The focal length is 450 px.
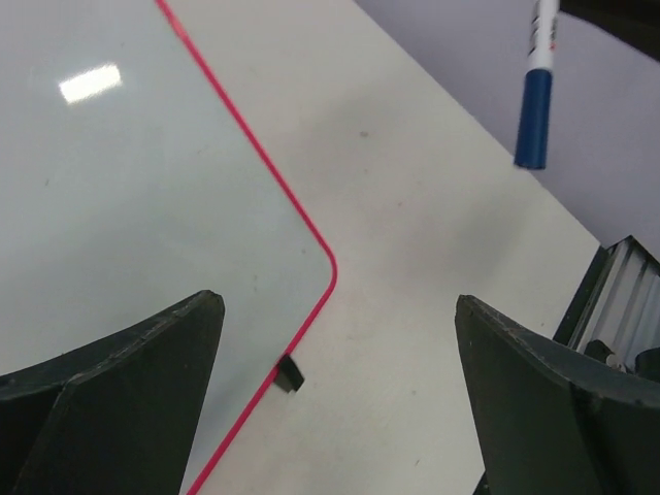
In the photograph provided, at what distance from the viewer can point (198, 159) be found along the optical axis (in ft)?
0.983

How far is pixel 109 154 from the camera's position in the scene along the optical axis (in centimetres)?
25.9

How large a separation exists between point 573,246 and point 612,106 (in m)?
0.183

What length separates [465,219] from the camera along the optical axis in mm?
522

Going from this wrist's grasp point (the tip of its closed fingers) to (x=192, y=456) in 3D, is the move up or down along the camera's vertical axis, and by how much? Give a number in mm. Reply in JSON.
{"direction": "down", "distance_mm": 114}

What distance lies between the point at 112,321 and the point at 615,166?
24.45 inches

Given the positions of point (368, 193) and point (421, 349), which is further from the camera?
point (368, 193)

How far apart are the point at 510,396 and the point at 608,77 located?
1.913 feet

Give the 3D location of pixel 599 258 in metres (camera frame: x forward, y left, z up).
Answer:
(0.584, -0.366, -0.015)

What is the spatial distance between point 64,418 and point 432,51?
0.685 metres

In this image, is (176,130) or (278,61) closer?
(176,130)

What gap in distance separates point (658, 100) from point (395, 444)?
1.639ft

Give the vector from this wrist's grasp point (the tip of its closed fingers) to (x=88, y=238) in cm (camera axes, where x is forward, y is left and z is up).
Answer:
(9.9, 13.4, 2.4)

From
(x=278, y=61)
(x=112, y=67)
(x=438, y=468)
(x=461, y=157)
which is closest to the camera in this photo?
(x=112, y=67)

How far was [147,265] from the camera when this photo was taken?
27.2 cm

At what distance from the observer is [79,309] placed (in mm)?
244

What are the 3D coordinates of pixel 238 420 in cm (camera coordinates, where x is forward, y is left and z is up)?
(30.9, 6.3, -11.9)

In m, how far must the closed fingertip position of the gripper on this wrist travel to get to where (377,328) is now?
0.274

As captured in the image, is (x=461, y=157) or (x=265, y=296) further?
(x=461, y=157)

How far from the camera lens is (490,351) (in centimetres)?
10.8

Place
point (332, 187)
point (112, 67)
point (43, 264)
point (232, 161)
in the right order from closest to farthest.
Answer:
point (43, 264), point (112, 67), point (232, 161), point (332, 187)

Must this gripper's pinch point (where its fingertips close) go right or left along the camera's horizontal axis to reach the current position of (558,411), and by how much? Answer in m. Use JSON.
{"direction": "right", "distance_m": 0.036}

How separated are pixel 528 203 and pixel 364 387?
353 millimetres

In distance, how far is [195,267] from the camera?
293 mm

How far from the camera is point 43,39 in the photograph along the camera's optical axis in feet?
0.784

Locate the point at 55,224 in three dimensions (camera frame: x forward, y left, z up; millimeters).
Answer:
(238, 143, 12)

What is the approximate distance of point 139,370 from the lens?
96 mm
